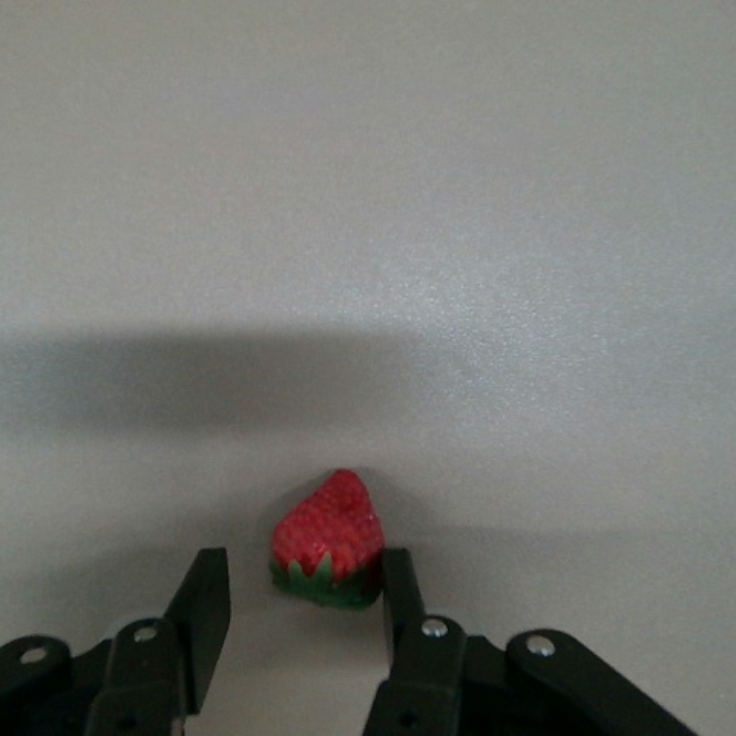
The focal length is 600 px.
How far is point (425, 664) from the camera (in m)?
0.107
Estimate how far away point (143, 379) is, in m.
0.166
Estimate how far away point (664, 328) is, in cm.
16.6
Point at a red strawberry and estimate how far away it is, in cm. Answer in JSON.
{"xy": [327, 545], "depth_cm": 14.5}
